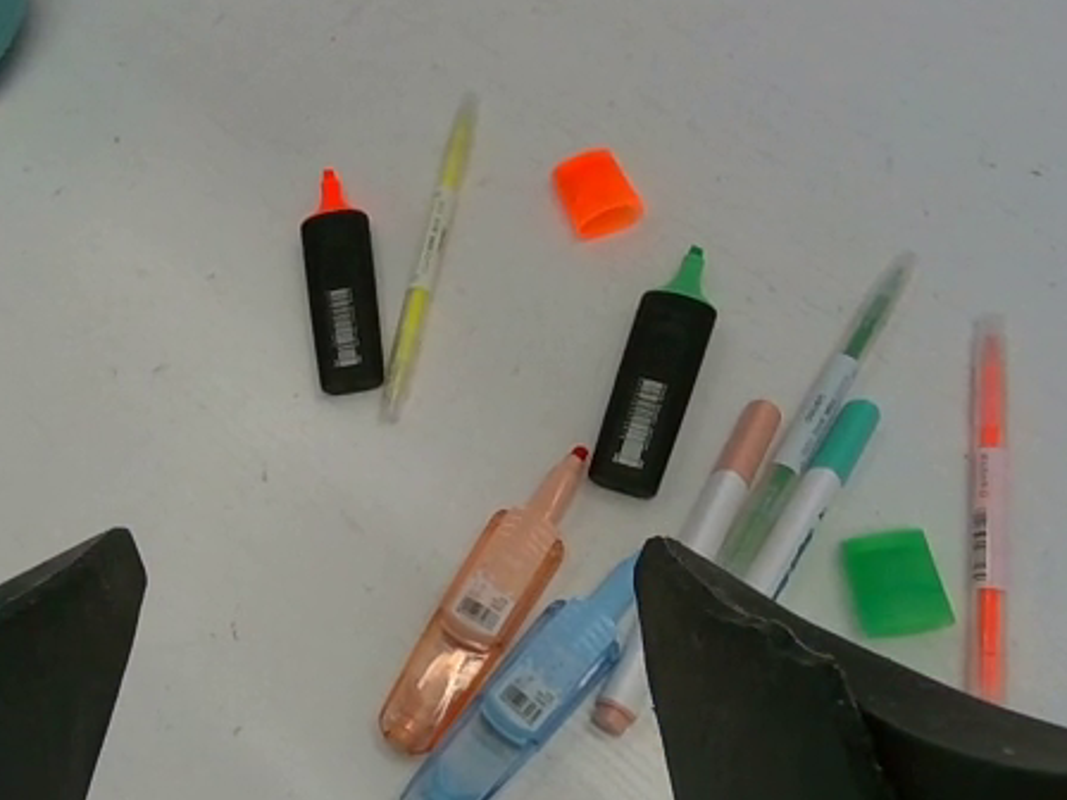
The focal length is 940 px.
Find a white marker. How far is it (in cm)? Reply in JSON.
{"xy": [744, 453], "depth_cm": 31.1}
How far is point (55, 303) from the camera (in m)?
0.387
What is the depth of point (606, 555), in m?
0.313
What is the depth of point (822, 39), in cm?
39.0
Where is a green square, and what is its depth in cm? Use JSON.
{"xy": [896, 591], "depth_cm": 28.4}
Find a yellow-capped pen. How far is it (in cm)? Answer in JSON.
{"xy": [458, 151], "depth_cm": 38.5}
